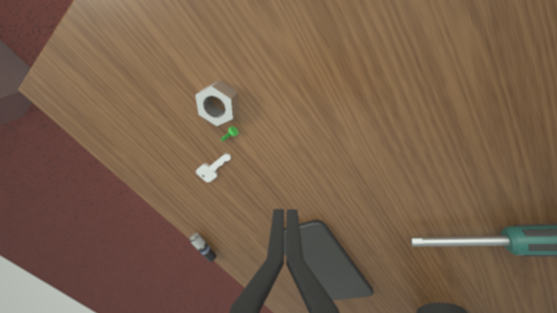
**Of the two, the screwdriver at (516, 240) and the phone at (330, 262), which is closest to the camera?**
the screwdriver

**How far apart are point (417, 75) and the nut at (210, 108) in real space, point to point?**
173 mm

**what depth is the key at (210, 170) at**
278 mm

**I need to know: is the battery at (203, 247) over 710 mm from the camera? True or false?**
false

**How much distance separates the camera from point (417, 75)?**
182 mm

**In this picture, how far from the camera is point (119, 7)?**
200 mm

**Looking at this photo, is point (240, 85) farther from the camera than point (303, 41)? True or false?**
true

